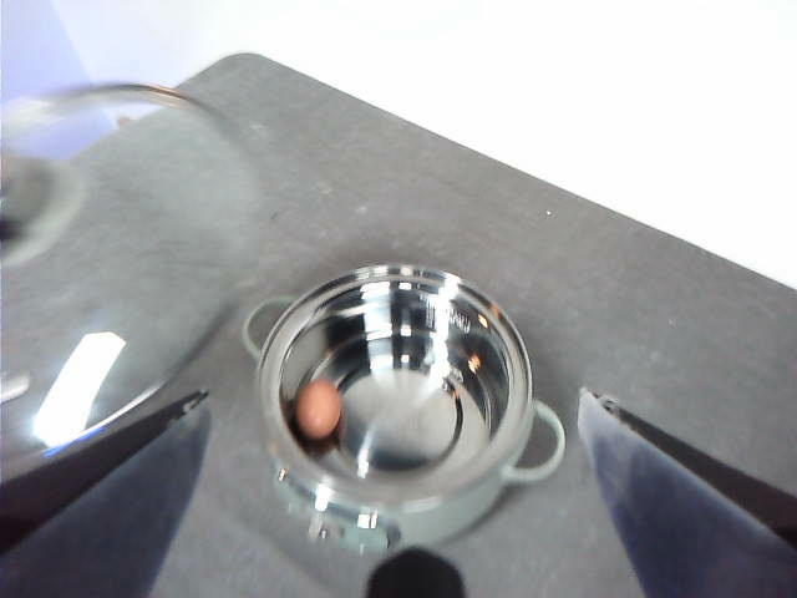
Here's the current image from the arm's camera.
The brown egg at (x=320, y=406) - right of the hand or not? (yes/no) No.
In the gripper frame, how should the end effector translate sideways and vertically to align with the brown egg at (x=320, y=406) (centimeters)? Left by 7.9 cm, down by 20.4 cm.
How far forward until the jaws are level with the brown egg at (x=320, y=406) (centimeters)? 32.3 cm.
